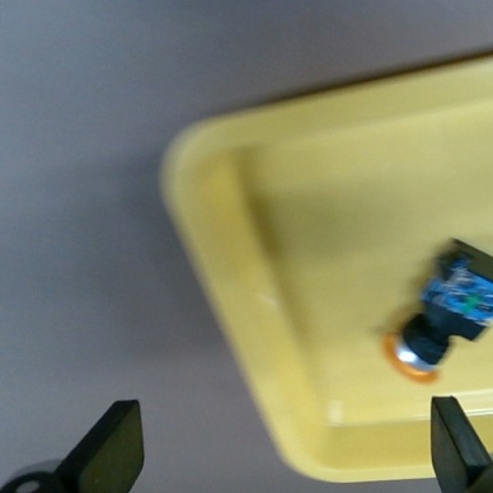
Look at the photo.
(1) Measure how far the yellow tray @ column 314, row 206 is from the gripper's fingertips. Answer in cm.
Solution: around 12.3 centimeters
